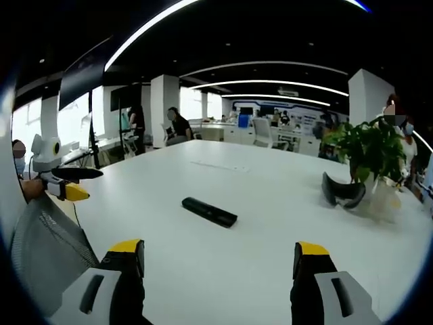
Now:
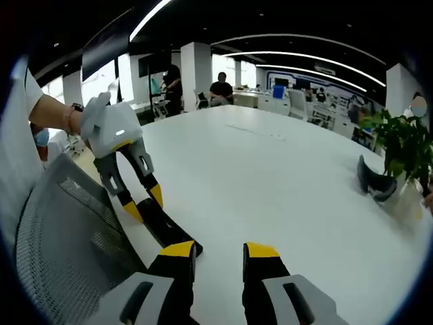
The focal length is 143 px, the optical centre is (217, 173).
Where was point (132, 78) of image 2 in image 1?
[104, 112]
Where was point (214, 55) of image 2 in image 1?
[182, 88]
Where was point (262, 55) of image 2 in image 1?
[227, 85]
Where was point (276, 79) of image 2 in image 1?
[241, 108]
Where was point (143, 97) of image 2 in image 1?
[114, 132]
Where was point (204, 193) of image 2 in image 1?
[175, 232]
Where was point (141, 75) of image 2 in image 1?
[112, 109]
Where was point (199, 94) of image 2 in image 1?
[167, 129]
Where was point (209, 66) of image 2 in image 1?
[177, 99]
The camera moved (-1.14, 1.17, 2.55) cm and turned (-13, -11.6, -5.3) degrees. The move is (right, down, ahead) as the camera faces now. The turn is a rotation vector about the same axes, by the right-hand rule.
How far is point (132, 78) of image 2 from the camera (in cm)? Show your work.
Match in image 1: (104, 112)
Lens distortion: too large to triangulate
Depth ≈ 270.3 cm
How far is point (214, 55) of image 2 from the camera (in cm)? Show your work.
Match in image 1: (182, 88)
Lens distortion: too large to triangulate
Depth ≈ 354.9 cm
